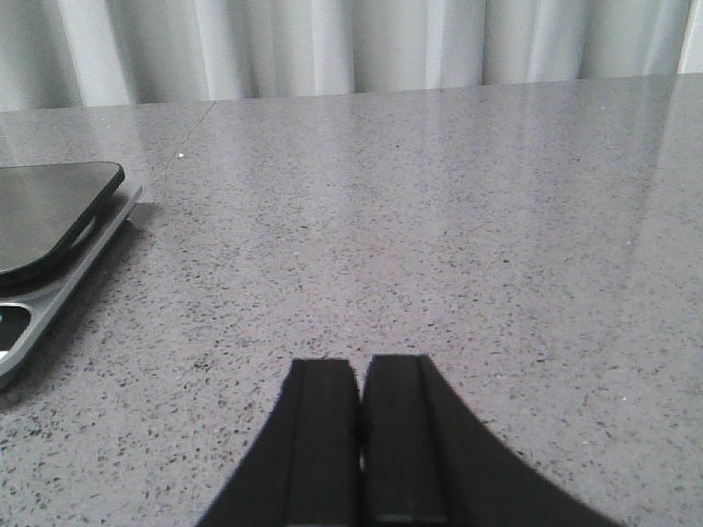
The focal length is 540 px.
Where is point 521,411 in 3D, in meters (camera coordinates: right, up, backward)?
(0.066, -0.061, -0.206)

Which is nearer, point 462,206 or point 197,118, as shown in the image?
point 462,206

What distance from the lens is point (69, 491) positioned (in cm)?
18.4

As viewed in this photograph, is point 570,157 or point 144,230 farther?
point 570,157

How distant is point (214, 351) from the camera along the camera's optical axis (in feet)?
0.804

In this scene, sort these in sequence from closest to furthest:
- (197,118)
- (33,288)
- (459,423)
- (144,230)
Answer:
(459,423), (33,288), (144,230), (197,118)

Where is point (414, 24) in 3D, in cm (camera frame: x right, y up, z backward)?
(7.9, 26.9, -64.6)

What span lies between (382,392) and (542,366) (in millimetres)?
154

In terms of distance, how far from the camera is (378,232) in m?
0.340

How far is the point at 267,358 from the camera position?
0.786ft

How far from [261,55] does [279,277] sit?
44.5 cm

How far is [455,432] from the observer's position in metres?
0.080

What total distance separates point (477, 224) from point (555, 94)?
34.8 centimetres

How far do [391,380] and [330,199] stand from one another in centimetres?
29.9

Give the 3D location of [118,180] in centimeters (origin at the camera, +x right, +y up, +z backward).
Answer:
(-14.5, 4.4, -34.3)

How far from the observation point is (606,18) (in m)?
0.650

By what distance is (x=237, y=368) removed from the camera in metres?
0.235

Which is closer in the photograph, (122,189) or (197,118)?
(122,189)

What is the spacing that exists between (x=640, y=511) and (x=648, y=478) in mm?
14

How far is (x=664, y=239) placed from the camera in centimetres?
31.5

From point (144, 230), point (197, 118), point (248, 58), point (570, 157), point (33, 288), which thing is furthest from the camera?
point (248, 58)

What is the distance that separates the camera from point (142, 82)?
66.7 cm

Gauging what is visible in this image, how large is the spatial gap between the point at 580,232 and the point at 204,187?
10.64 inches
